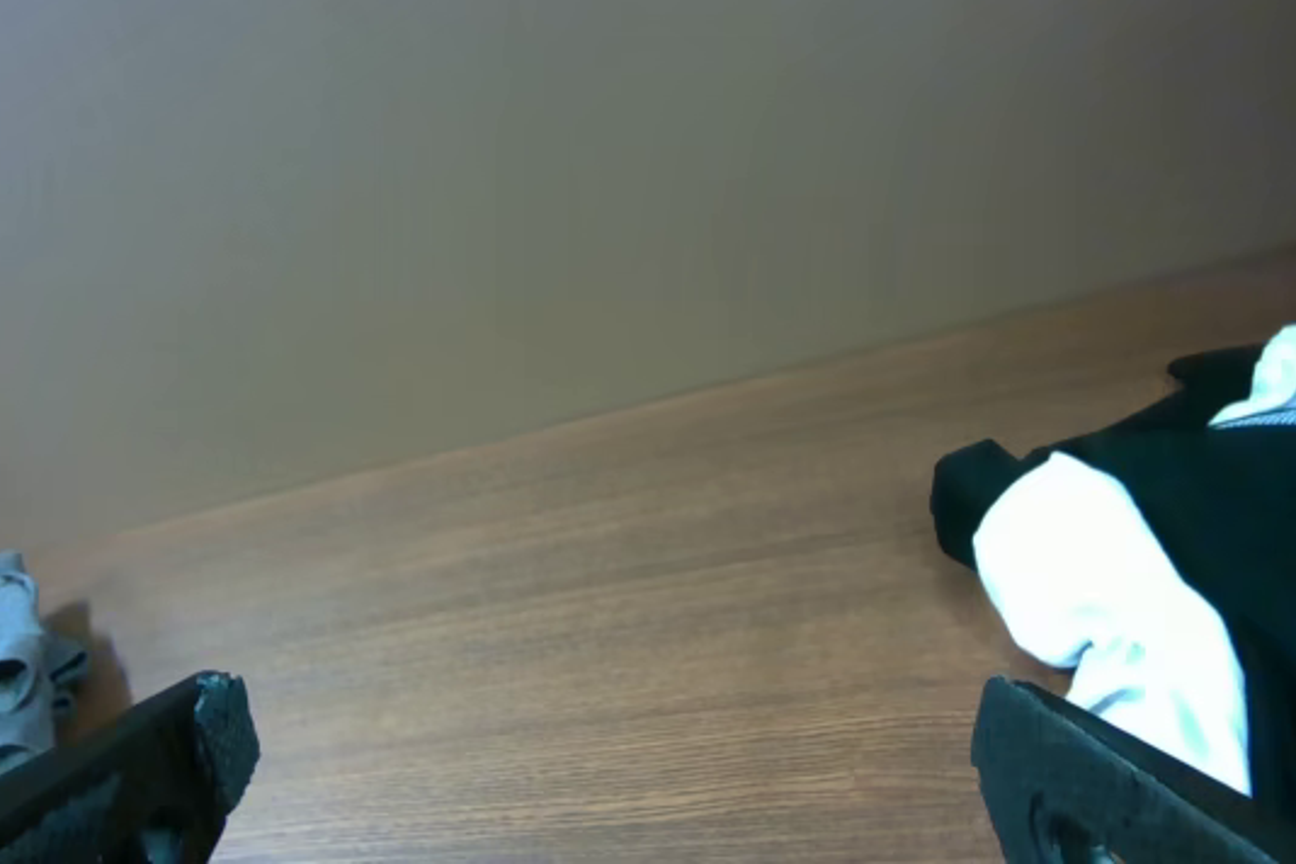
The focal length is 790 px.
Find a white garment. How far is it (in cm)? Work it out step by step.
Pixel: (1093, 598)
Opposite edges: (1073, 681), (1193, 591)
Size in pixels = sqrt((1193 - 1073)^2 + (681 - 591)^2) = 150 px
Actual size: about 5.3 cm
Distance = focal length * actual size / size in pixels = 790 * 5.3 / 150 = 27.9 cm
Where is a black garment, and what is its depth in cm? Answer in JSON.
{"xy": [1265, 501], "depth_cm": 32.0}
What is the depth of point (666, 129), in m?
0.535
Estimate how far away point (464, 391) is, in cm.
65.6
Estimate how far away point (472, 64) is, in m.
0.526
